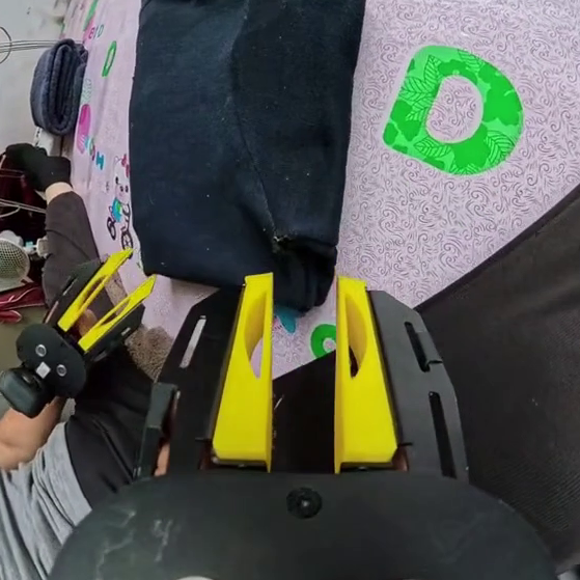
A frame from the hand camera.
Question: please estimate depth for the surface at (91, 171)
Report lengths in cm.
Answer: 112.2cm.

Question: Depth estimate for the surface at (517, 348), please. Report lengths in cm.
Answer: 20.8cm.

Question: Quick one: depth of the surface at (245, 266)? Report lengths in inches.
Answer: 19.3in.

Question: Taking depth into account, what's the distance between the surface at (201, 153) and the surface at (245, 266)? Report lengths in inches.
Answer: 8.5in.

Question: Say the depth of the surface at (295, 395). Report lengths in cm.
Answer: 42.0cm.

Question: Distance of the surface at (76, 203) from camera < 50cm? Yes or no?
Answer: No.

